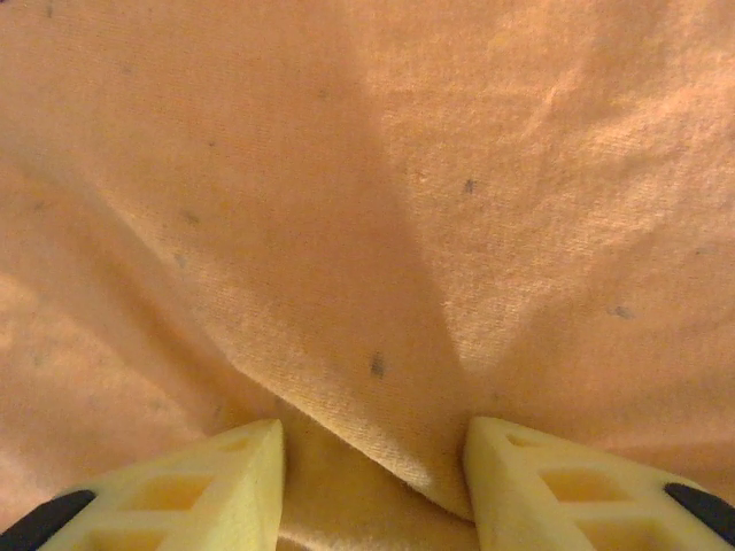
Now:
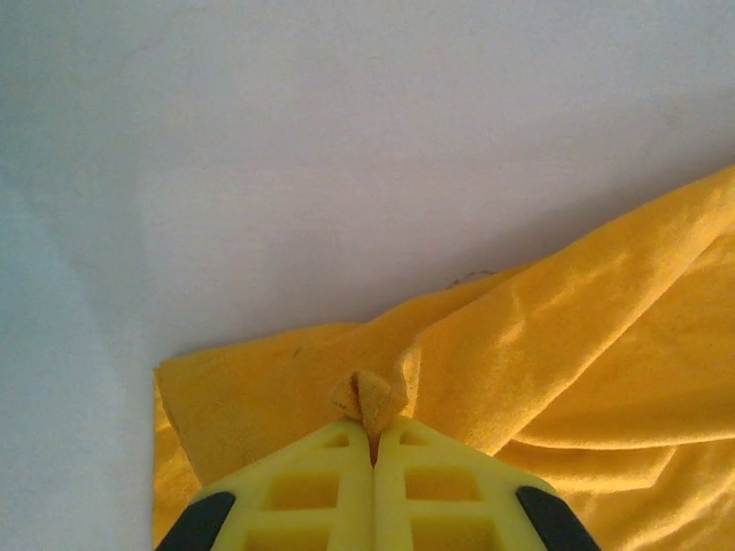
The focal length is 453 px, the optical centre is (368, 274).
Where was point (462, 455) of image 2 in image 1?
on the gripper
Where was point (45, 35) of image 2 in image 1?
out of view
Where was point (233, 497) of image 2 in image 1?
on the gripper
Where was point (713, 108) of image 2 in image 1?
out of view
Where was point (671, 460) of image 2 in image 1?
out of view
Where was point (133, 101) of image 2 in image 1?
out of view
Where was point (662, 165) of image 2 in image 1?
out of view
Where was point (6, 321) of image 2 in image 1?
out of view
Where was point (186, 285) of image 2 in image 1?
out of view
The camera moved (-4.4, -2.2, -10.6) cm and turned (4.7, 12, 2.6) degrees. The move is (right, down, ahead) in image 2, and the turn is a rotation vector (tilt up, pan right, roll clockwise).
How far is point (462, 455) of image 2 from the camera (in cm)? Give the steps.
Match in image 1: it moves with the camera, so can't triangulate
Depth ≈ 7.3 cm
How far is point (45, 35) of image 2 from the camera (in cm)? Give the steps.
Match in image 1: out of view, so can't triangulate
Depth ≈ 16.7 cm
